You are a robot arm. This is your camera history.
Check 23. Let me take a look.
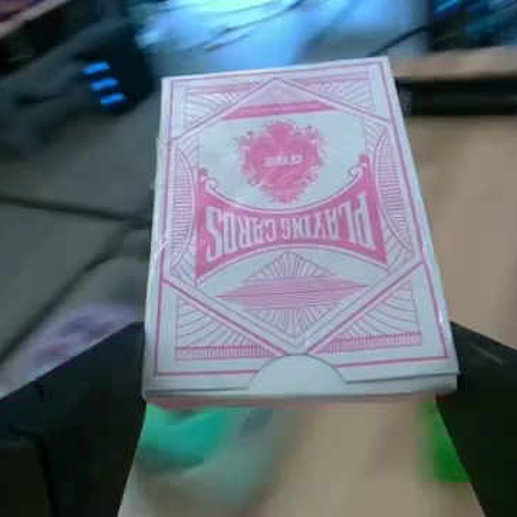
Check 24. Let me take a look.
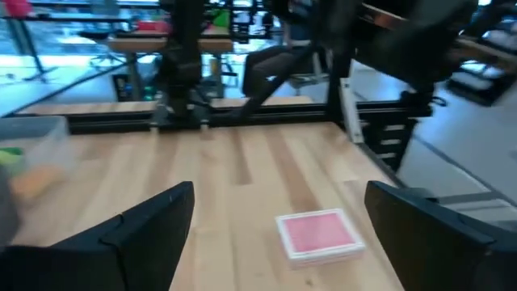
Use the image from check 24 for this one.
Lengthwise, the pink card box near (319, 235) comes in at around 0.094 m.
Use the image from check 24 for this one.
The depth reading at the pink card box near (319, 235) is 0.312 m.
